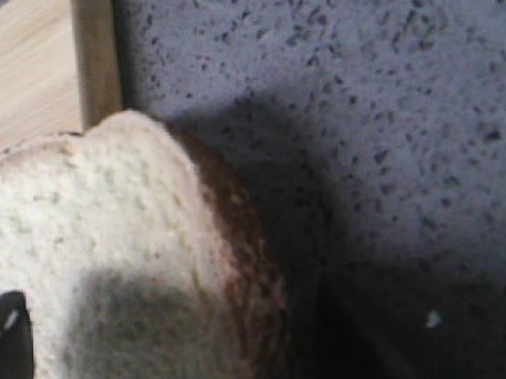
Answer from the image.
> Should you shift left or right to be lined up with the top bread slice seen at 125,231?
left
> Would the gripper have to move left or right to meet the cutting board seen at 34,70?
left
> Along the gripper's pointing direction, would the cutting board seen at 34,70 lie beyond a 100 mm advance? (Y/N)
N
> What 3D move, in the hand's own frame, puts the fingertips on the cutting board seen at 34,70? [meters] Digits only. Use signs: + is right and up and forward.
(-0.043, 0.029, 0.086)
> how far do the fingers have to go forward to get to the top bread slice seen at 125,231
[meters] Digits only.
0.016
